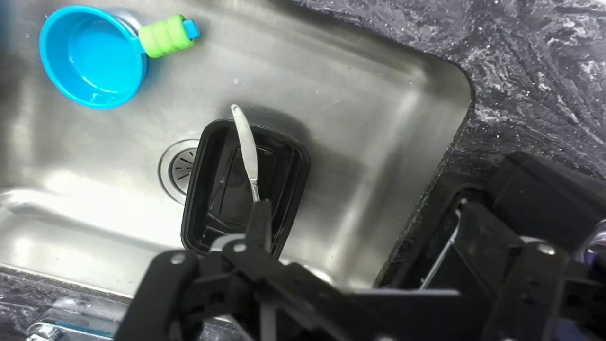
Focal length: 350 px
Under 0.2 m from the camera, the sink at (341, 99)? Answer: Nope.
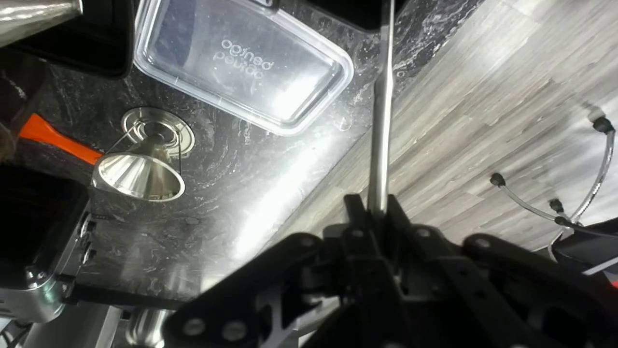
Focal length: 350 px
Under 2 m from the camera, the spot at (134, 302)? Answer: Yep.
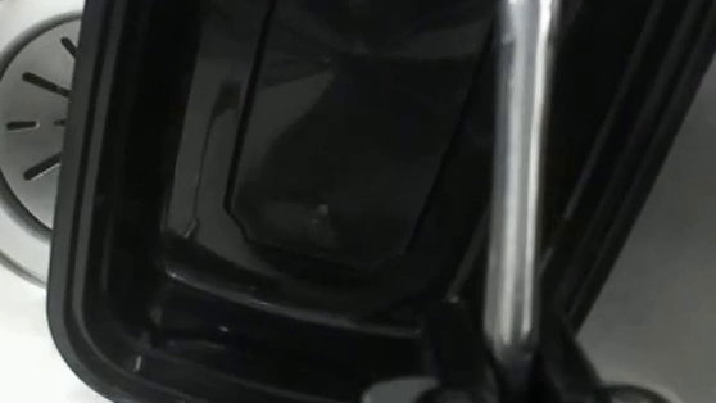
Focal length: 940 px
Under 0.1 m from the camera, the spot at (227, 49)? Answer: Nope.
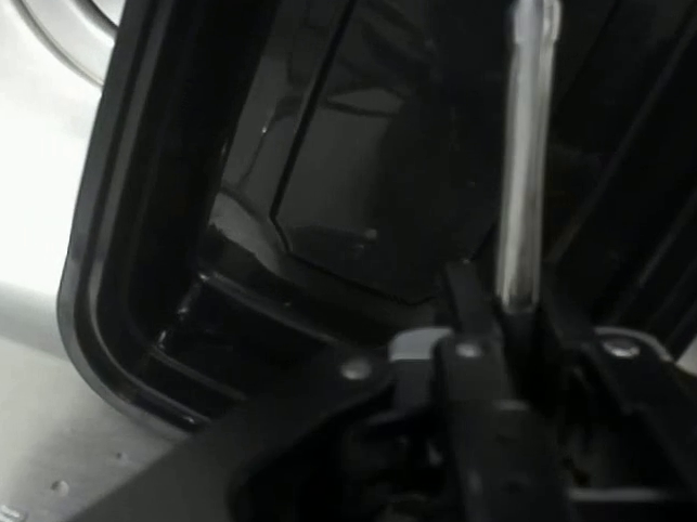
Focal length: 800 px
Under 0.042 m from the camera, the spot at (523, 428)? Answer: Nope.
